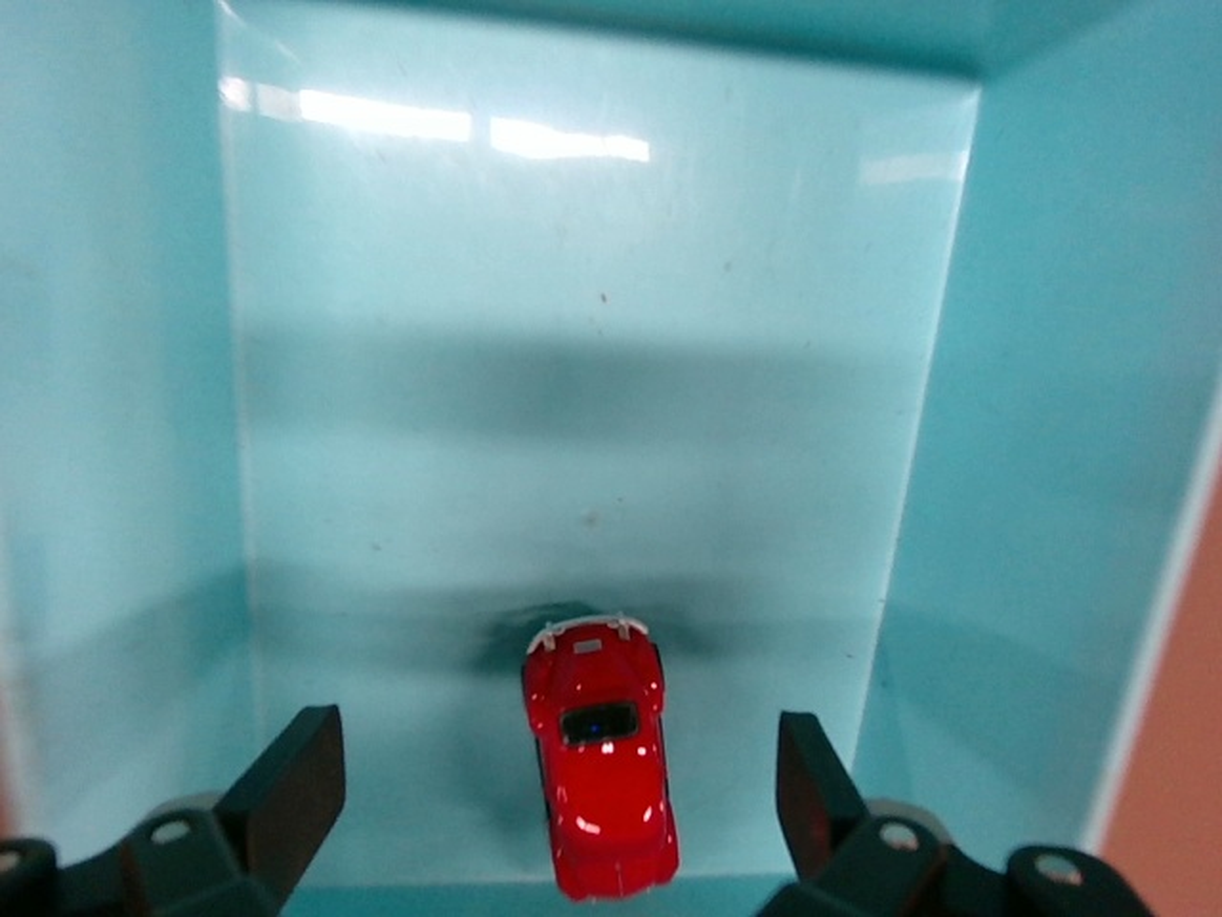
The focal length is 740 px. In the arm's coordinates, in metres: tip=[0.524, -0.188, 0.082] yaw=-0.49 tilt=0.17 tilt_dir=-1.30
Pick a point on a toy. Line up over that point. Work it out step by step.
Toy: pixel (592, 669)
Spot straight below the gripper: (549, 580)
Gap right in the image ≈ 0.012 m
Gap up in the image ≈ -0.021 m
Image right, in the arm's axes = (cos(yaw), sin(yaw)) = (cos(-0.49), sin(-0.49)) = (0.882, -0.471)
Image up, in the arm's axes = (-sin(yaw), cos(yaw)) = (0.471, 0.882)
Move = gap right · image right + gap up · image up = 0.012 · (0.882, -0.471) + (-0.021) · (0.471, 0.882) = (0.001, -0.024) m
Target = tip + move = (0.524, -0.188) + (0.001, -0.024) = (0.525, -0.212) m
Length of the move = √(0.001² + (-0.024)²) = 0.024 m
Lined up already (within 0.02 m)? 0.024 ≥ 0.02, so no
